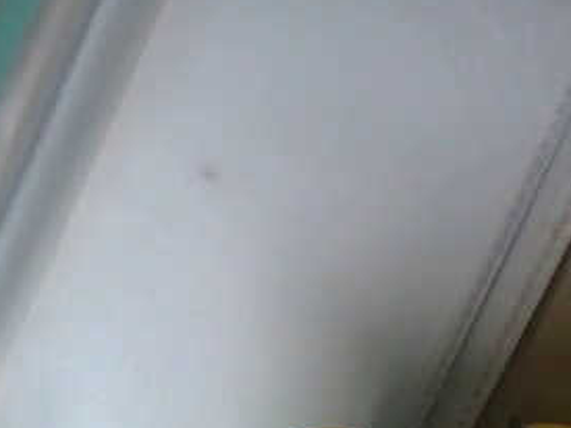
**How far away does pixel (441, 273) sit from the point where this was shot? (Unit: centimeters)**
9 centimeters from the camera.

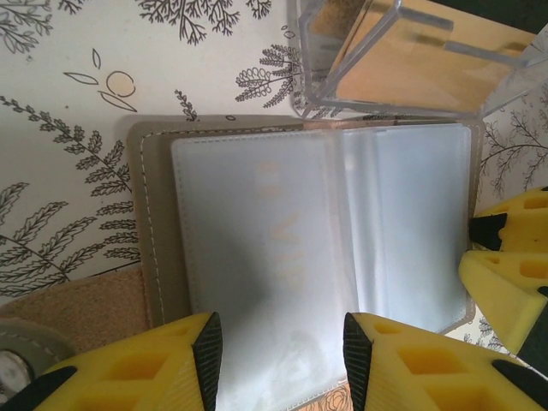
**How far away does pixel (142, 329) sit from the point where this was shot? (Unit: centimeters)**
10 centimeters from the camera.

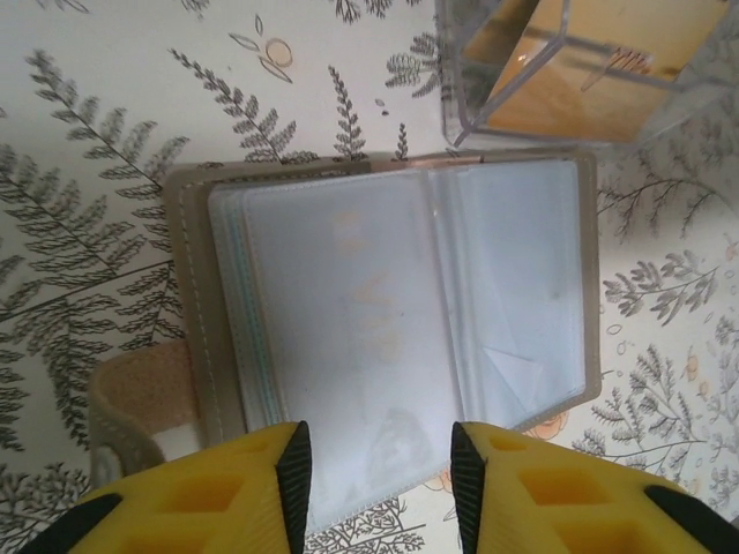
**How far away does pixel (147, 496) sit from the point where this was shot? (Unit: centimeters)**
6 centimeters from the camera.

